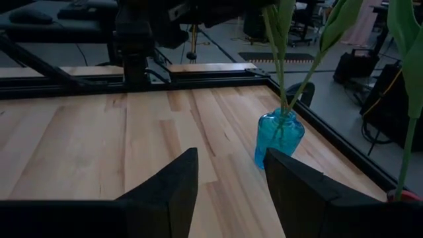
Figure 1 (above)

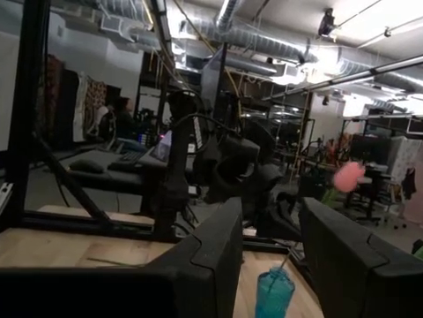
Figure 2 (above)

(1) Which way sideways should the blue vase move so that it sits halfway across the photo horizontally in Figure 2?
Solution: left
